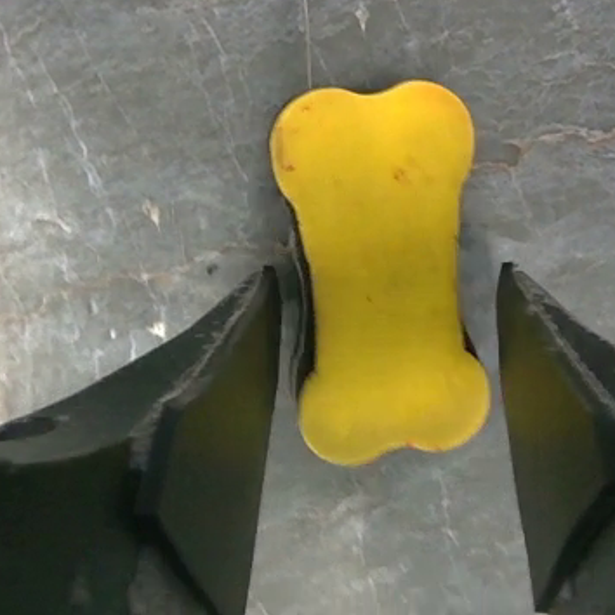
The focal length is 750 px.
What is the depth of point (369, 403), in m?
0.139
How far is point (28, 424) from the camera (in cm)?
7.6
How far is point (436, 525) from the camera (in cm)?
16.7
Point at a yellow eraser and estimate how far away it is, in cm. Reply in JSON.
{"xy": [367, 148], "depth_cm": 13.3}
